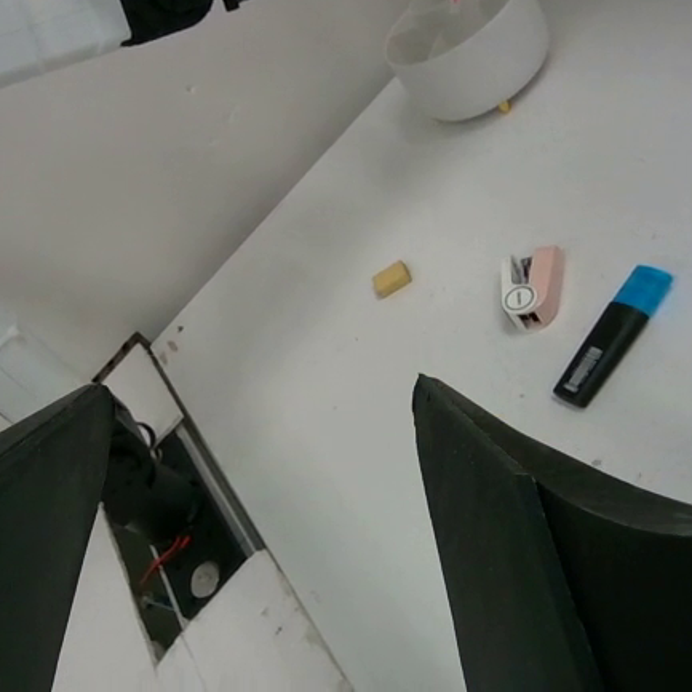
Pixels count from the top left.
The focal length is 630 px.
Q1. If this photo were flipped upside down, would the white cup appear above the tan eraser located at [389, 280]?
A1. no

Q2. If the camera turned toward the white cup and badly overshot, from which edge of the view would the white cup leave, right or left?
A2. left

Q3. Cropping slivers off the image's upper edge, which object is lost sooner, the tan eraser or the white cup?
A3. the white cup

